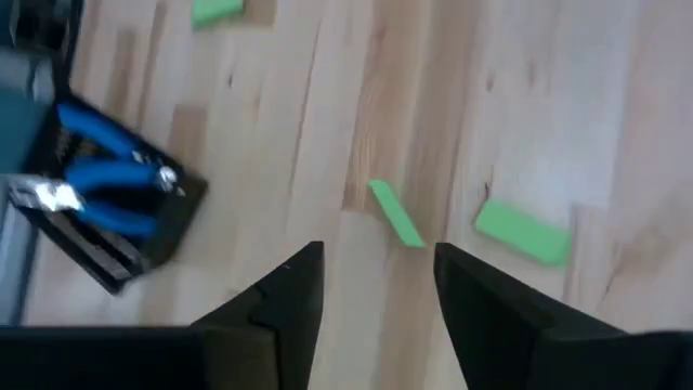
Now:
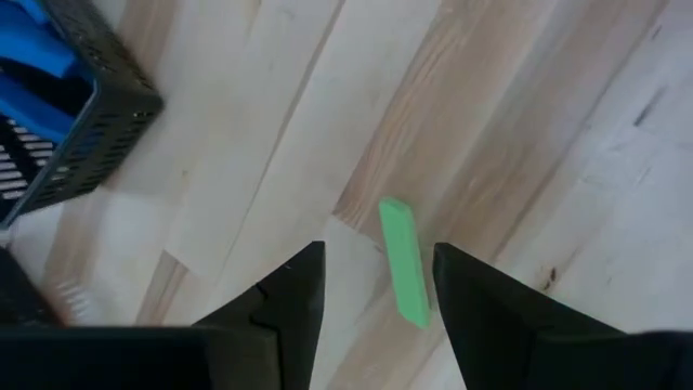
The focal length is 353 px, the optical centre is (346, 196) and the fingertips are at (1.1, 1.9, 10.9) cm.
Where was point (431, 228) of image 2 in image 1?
[405, 191]
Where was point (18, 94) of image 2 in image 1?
[113, 210]
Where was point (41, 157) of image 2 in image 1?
[129, 251]
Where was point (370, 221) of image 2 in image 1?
[368, 202]
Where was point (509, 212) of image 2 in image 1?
[447, 155]
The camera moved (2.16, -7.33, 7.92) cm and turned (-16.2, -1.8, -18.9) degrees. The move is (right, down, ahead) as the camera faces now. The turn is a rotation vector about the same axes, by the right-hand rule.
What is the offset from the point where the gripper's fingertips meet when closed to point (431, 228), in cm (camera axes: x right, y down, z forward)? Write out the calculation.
Same point in image 1: (405, 191)
Lens distortion: small
Without the rotation = (405, 191) rotated by (16.2, 1.8, 18.9) degrees = (434, 112)
Parallax in y = 112 − 228 = -116 px
Pixels from centre = 112 − 196 = -84 px
Depth = (focal length × move down − pixels from centre × move ahead) ÷ parallax = (353 × (-7.33) − (-84) × 7.92) ÷ (-116) = (-2587.49 − (-665.28)) ÷ (-116) = -1922.21 ÷ (-116) = 16.6 cm
Right of the camera = (x − centre x) × depth ÷ focal length = (431 − 346) × 16.6 ÷ 353 = 4.0 cm
Down from the camera = (y − centre y) × depth ÷ focal length = (228 − 196) × 16.6 ÷ 353 = 1.5 cm
Offset = (right, down, depth) − fingertips = (4.0, 1.5, 16.6) − (1.1, 1.9, 10.9) = (2.9, -0.4, 5.7) cm
Would closing now pinch that exact spot? no
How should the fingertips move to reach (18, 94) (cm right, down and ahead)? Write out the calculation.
Same point in image 1: (113, 210)
Lens distortion: small
Without the rotation = (113, 210) rotated by (16.2, 1.8, 18.9) degrees = (140, 32)
Parallax in x = 140 − 18 = 122 px
Pixels from centre = 140 − 346 = -206 px
Depth = (focal length × move right − pixels from centre × move ahead) ÷ parallax = (353 × 2.16 − (-206) × 7.92) ÷ 122 = (762.48 − (-1631.52)) ÷ 122 = 2394 ÷ 122 = 19.6 cm
Right of the camera ≈ -18.4 cm
Down from the camera ≈ -5.7 cm
Offset = (right, down, depth) − fingertips = (-18.4, -5.7, 19.6) − (1.1, 1.9, 10.9) = (-19.5, -7.6, 8.7) cm
Would closing now pinch that exact spot? no
